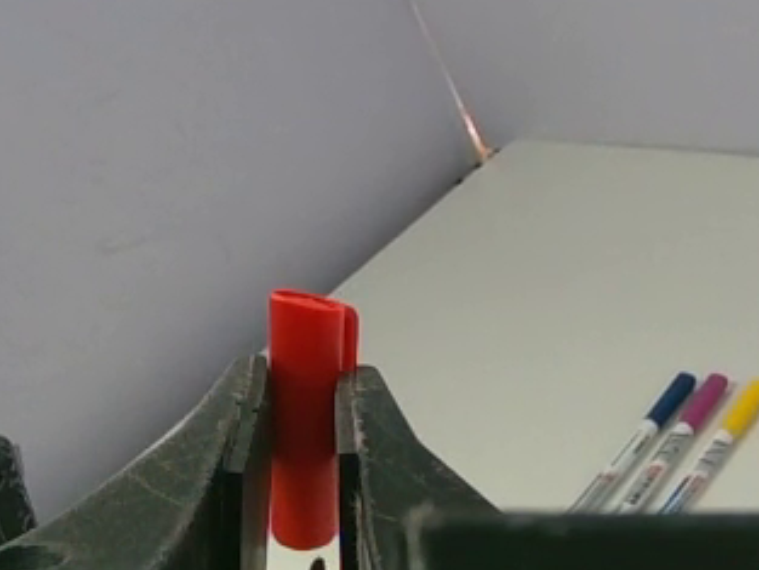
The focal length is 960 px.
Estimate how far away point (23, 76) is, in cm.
73.5
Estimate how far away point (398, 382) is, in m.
0.71
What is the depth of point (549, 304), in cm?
71.1
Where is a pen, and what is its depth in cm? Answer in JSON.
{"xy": [682, 384], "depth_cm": 57.3}
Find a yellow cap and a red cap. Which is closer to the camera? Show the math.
Yellow cap: pixel (757, 394), depth ~ 54.2 cm
Red cap: pixel (311, 323), depth ~ 13.8 cm
Comparison: 13.8 < 54.2
Closer to the camera: red cap
